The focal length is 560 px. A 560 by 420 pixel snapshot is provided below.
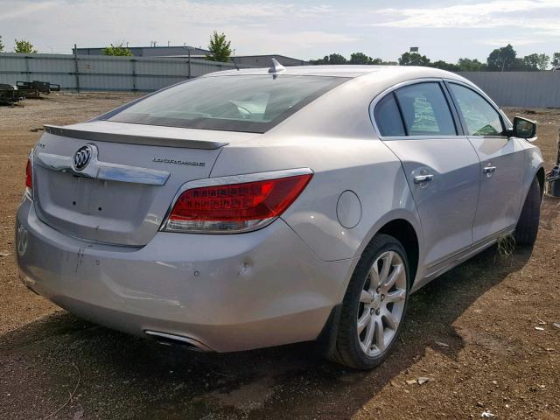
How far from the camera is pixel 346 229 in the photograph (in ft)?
8.46

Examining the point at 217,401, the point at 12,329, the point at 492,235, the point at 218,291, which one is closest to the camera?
the point at 218,291

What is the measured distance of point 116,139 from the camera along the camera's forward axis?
257 centimetres

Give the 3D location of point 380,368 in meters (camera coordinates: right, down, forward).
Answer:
(0.54, 0.85, 3.01)

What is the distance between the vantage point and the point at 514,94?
3869 cm

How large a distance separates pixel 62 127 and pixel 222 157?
1.04m

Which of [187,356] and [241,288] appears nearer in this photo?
[241,288]

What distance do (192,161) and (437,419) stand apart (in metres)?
1.61

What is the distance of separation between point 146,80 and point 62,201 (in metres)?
37.0

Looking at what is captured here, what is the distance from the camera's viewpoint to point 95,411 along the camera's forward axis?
2584mm

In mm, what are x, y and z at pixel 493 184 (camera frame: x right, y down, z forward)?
(1544, -186, 4039)

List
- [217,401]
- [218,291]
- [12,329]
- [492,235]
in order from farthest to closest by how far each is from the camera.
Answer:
1. [492,235]
2. [12,329]
3. [217,401]
4. [218,291]

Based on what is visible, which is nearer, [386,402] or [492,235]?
[386,402]

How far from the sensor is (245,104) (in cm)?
311

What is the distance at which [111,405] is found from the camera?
2627 mm

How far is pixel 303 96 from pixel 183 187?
102cm

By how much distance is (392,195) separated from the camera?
2885mm

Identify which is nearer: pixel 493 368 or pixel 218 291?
pixel 218 291

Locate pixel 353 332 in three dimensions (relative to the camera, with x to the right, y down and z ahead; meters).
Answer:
(0.36, 0.60, 2.74)

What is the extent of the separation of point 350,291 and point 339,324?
165 mm

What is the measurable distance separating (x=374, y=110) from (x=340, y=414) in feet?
5.26

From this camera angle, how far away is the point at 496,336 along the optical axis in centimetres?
341

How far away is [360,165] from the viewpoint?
2.73 meters
